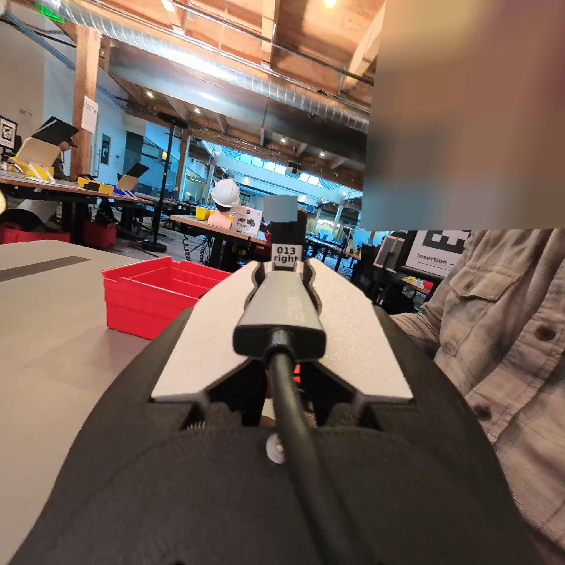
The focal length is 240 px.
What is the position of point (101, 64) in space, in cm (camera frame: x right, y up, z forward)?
(-339.6, 409.2, 445.2)

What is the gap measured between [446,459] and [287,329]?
4.4cm

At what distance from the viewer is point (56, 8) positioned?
2.920m

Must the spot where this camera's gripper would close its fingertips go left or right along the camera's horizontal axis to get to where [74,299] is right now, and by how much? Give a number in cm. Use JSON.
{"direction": "left", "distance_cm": 41.4}

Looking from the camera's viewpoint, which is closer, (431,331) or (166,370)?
(166,370)

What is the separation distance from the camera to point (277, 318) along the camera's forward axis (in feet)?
0.214

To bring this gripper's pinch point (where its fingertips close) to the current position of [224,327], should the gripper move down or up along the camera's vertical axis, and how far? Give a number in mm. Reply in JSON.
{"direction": "down", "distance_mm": 26}

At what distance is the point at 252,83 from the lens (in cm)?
335.1

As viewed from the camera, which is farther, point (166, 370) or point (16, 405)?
point (16, 405)

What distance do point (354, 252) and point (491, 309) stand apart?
439.9 cm

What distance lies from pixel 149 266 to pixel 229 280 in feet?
1.552

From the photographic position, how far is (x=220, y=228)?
1847 mm

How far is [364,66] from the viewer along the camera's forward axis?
3.035 m

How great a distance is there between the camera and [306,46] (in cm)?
340.2

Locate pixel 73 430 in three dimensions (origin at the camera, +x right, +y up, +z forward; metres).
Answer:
(-0.211, -0.150, 0.240)

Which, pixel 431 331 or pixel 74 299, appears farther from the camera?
pixel 74 299

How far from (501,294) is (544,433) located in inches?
5.17

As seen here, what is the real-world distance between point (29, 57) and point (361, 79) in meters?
6.500

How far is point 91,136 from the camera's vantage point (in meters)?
3.734

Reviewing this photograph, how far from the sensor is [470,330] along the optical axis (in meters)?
0.268

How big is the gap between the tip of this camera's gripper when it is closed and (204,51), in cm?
441.9

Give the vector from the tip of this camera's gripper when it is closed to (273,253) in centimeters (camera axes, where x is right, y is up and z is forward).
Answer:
(-1.2, 2.8, 17.1)

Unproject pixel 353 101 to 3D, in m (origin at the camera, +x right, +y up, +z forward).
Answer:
(1.159, 2.966, 3.882)

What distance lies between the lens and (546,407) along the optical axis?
0.184 m

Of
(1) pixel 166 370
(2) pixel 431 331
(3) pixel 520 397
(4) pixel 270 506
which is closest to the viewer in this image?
(4) pixel 270 506

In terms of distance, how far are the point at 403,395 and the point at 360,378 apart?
1.1cm

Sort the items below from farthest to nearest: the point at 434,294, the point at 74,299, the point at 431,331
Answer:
the point at 74,299 → the point at 434,294 → the point at 431,331
